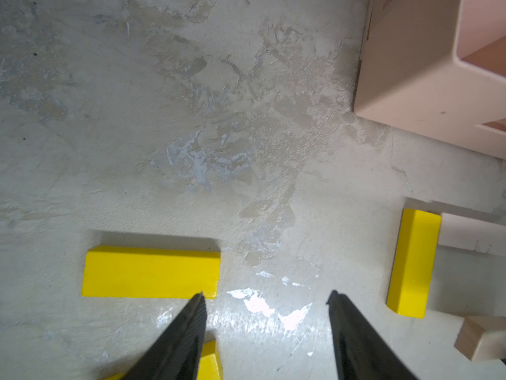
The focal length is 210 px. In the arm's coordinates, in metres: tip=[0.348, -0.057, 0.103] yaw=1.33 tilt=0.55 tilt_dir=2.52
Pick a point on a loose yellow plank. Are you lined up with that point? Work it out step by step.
Loose yellow plank: pixel (151, 273)
Where the gripper would land: (253, 253)
Gap right in the picture ≈ -0.075 m
Gap up in the picture ≈ -0.005 m
Picture right, in the arm's axes = (cos(yaw), sin(yaw)) = (cos(1.33), sin(1.33)) = (0.238, 0.971)
Picture up, in the arm's axes = (-sin(yaw), cos(yaw)) = (-0.971, 0.238)
Move = gap right × picture right + gap up × picture up = -0.075 × (0.238, 0.971) + (-0.005) × (-0.971, 0.238) = (-0.013, -0.074) m
Goal = tip + move = (0.348, -0.057) + (-0.013, -0.074) = (0.335, -0.131) m
Distance to move = √((-0.013)² + (-0.074)²) = 0.075 m
Lined up (within 0.02 m)? 0.075 ≥ 0.02, so no
